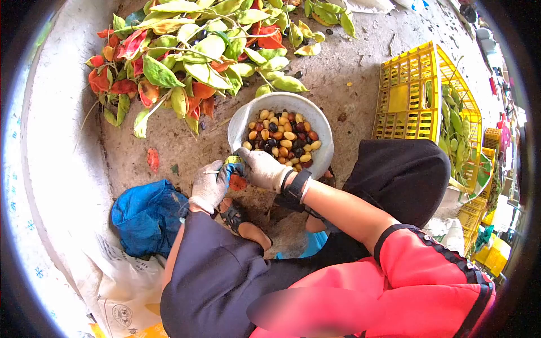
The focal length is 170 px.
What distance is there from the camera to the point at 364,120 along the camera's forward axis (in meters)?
0.547

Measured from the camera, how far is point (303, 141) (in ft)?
1.655

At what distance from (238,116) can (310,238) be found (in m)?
0.478

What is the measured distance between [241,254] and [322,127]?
0.384 metres

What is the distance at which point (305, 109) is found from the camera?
474mm

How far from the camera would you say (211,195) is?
12.90 inches

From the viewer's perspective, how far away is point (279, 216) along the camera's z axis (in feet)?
1.887

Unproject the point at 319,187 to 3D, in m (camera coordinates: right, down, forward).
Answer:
(0.099, 0.039, 0.316)

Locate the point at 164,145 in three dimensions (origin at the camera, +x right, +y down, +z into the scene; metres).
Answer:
(-0.344, -0.072, 0.501)

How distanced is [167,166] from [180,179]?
0.065 metres

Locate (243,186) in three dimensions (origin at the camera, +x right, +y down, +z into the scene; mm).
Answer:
(-61, 50, 445)

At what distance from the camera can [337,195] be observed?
30.5cm

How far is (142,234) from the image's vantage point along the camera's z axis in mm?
456

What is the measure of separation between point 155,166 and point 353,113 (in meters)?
0.724

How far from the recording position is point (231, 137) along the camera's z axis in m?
0.445

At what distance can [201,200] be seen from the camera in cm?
32.3
